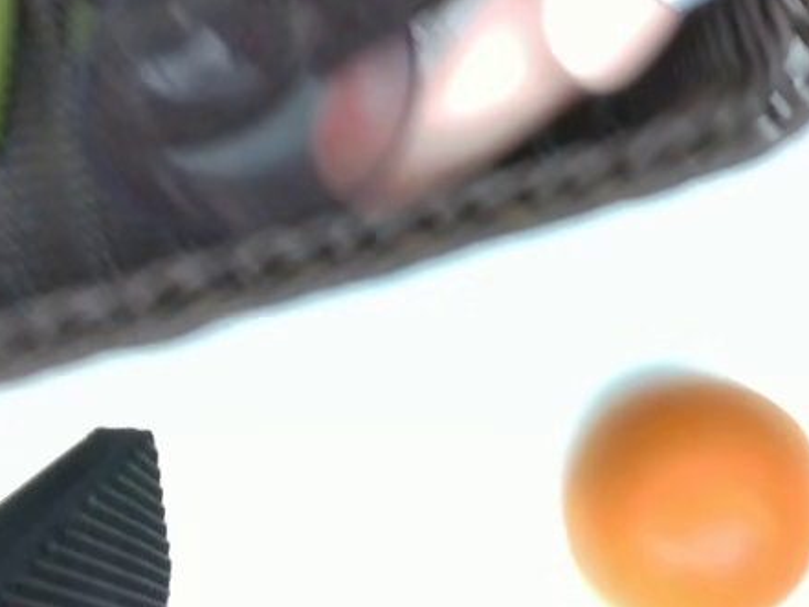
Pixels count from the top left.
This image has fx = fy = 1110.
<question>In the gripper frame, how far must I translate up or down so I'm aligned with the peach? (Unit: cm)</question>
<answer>Jog 8.7 cm down.</answer>
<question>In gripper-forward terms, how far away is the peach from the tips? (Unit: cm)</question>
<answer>I'd say 10.2 cm.</answer>
